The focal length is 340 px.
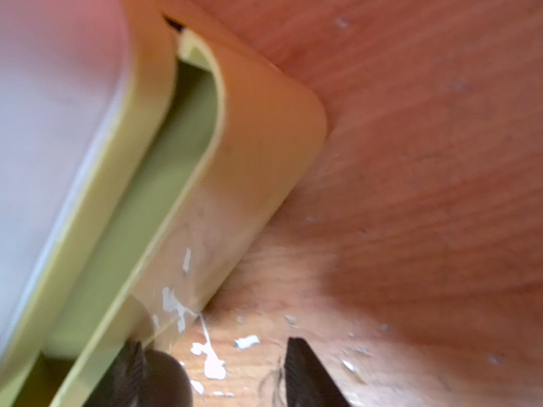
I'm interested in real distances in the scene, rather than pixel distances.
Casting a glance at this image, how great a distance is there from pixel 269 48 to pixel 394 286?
0.272ft

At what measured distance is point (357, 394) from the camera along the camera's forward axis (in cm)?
11.9

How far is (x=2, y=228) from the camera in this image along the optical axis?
56mm

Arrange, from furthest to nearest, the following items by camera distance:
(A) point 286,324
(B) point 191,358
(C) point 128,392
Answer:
1. (B) point 191,358
2. (A) point 286,324
3. (C) point 128,392

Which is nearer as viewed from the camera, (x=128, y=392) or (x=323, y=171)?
(x=128, y=392)

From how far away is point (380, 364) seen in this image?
115 millimetres

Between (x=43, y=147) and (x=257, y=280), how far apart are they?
9.1 cm

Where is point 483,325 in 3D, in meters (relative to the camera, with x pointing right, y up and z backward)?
(0.054, -0.029, -0.102)

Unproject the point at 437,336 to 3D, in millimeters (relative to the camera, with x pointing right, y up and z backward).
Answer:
(45, -34, -107)

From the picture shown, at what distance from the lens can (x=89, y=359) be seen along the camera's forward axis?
0.08 meters

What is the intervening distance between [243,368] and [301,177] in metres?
0.07

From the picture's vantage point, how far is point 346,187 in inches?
4.44

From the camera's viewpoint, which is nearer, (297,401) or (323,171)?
(297,401)

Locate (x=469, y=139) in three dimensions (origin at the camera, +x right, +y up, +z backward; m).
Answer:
(0.051, 0.017, -0.098)

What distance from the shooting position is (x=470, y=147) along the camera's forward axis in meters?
0.10

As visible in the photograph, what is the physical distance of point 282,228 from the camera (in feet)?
0.40

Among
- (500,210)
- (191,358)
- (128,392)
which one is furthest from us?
(191,358)

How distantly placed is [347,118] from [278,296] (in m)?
0.06

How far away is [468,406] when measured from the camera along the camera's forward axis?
0.351 ft

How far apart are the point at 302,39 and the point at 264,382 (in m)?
0.12

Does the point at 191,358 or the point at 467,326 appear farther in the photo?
the point at 191,358

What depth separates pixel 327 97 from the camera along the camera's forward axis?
112 mm

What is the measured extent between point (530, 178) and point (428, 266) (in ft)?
0.10
